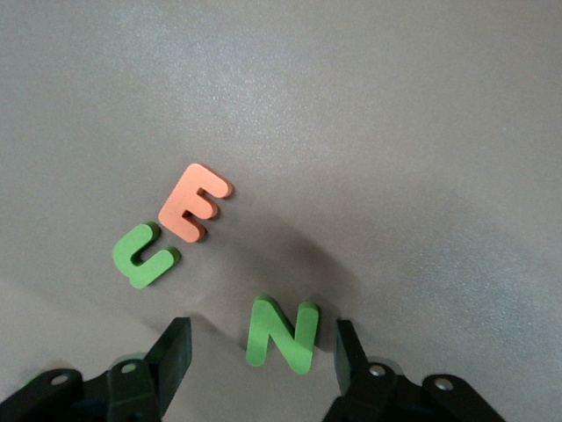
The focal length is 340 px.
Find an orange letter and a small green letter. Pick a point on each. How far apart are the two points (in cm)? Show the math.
Orange letter: pixel (186, 201), depth ≈ 14.5 cm
Small green letter: pixel (268, 321), depth ≈ 15.0 cm
Difference across the image ≈ 6.3 cm
Depth difference = 15.0 - 14.5 = 0.5 cm
Distance = sqrt(difference across the image^2 + depth difference^2) = sqrt(6.3^2 + 0.5^2) = 6.3 cm
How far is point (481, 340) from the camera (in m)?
0.151
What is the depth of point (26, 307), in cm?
16.4
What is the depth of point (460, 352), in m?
0.153
